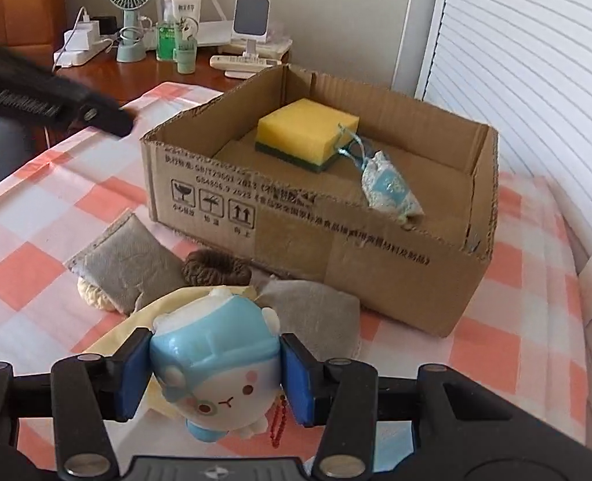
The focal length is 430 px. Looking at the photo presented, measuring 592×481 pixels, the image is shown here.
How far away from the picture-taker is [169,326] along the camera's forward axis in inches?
4.89

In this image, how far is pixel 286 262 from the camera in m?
0.300

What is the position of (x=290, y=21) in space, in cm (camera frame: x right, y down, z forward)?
(0.3, -51.7, 93.6)

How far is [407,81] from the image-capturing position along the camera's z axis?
101.7cm

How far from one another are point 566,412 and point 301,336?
20.5cm

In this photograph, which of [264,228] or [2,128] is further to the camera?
[2,128]

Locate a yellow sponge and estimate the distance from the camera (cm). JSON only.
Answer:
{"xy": [304, 133], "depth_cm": 38.1}

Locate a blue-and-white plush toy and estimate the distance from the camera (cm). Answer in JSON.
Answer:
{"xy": [220, 365], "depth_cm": 11.6}

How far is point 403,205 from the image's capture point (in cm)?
34.5

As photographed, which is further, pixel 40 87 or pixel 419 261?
pixel 419 261

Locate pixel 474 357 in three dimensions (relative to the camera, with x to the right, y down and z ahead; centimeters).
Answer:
(12.8, 8.0, 27.8)

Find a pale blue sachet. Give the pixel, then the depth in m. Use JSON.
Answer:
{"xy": [391, 188], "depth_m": 0.347}

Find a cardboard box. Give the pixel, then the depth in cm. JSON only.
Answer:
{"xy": [289, 232], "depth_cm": 28.2}

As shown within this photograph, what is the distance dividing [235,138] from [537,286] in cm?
32.1

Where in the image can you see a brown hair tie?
[217, 269]

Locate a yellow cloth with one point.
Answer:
[146, 315]

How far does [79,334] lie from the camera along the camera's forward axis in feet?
0.816

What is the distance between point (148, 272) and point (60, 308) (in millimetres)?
69

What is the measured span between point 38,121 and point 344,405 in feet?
0.460

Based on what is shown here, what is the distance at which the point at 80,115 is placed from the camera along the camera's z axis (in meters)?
0.148

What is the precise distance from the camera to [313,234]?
0.907 ft

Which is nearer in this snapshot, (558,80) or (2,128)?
(558,80)

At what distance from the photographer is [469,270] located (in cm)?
24.3
